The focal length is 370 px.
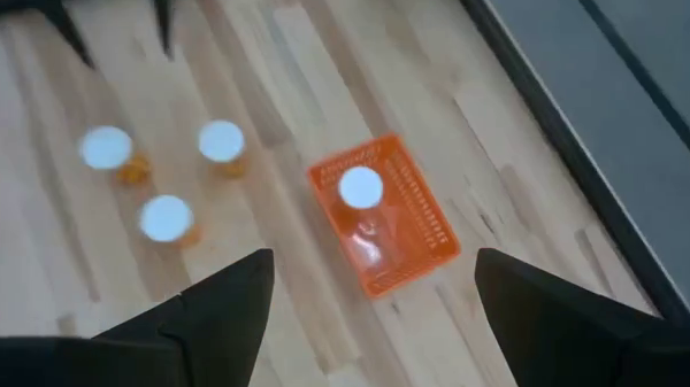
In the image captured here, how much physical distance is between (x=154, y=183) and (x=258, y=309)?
391 mm

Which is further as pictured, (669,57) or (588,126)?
(669,57)

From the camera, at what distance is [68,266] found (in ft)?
1.267

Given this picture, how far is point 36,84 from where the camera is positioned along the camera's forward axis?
441mm

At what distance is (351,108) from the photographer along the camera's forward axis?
48.7 centimetres

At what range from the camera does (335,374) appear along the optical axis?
391mm

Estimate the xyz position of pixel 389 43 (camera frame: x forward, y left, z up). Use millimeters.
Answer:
(525, -62, 211)

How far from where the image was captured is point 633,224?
1.567 ft

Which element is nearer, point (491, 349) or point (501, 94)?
point (491, 349)

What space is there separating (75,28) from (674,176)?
2.058 metres

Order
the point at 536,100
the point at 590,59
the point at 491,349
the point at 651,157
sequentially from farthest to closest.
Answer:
the point at 590,59
the point at 651,157
the point at 536,100
the point at 491,349

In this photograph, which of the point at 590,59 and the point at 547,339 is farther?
the point at 590,59

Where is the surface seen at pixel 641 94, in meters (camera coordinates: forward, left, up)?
(1.691, -1.340, 0.447)

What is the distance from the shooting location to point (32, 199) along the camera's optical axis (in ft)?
1.317

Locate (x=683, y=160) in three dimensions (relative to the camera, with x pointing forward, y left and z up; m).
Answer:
(1.610, -1.459, 0.144)

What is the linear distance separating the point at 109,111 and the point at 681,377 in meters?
0.526

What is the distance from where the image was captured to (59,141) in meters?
0.424

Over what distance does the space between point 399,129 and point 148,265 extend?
33.8 centimetres

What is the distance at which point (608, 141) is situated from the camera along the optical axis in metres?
1.586

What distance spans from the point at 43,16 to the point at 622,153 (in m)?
1.913

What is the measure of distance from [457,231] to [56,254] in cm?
44.9

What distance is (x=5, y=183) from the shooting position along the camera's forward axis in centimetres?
40.3

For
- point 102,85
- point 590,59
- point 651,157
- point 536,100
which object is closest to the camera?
point 102,85
